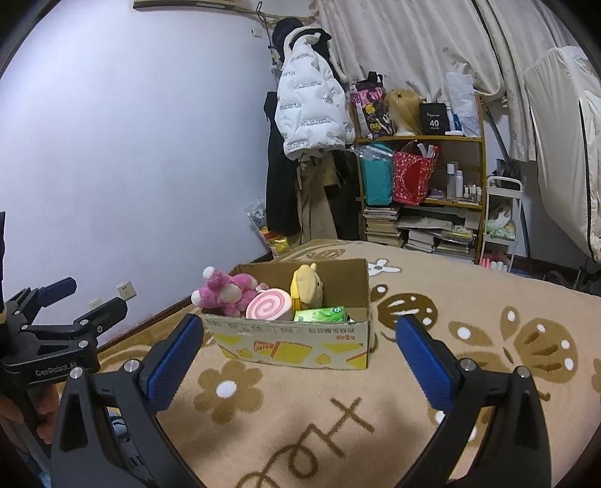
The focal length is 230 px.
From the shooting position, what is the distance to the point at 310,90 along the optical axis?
2.845 feet

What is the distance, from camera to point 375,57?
0.941 metres

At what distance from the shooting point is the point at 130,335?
937 millimetres

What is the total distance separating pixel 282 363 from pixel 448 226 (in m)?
1.077

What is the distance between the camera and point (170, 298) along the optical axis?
3.698ft

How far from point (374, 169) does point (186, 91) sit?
1.102m

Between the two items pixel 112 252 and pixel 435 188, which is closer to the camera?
pixel 112 252

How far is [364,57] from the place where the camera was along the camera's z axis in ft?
3.194

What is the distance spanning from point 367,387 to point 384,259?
0.366m

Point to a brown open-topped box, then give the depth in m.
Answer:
(297, 340), 0.283 m

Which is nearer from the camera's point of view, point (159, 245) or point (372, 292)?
point (372, 292)

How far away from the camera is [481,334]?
28.0cm

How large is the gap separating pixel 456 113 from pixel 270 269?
1069mm

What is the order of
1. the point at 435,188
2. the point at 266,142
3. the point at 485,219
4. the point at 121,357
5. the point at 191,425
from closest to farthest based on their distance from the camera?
the point at 191,425 < the point at 121,357 < the point at 485,219 < the point at 435,188 < the point at 266,142

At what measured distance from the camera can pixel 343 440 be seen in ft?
0.662

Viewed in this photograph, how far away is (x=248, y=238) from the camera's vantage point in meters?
1.417

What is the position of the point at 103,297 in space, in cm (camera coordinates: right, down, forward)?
(-99.3, 24.4, 84.0)

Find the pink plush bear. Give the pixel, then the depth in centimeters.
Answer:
(225,293), 31.6 centimeters

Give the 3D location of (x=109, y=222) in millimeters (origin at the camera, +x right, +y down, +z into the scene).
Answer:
(-921, -131, 834)
